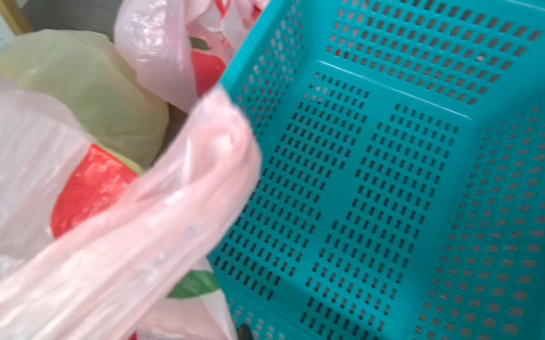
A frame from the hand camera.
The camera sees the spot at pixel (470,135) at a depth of 31.7 centimeters.
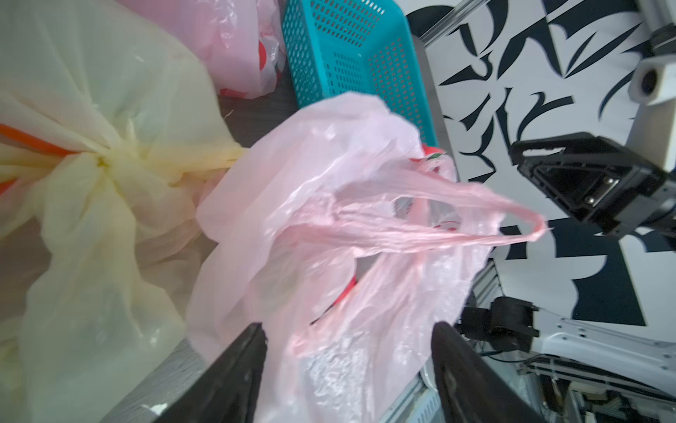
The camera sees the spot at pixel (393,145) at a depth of 15.9 centimeters.
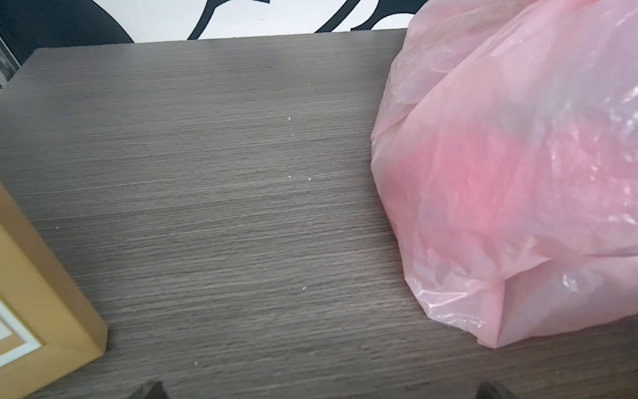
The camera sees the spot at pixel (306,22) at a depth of 41.3 centimeters.
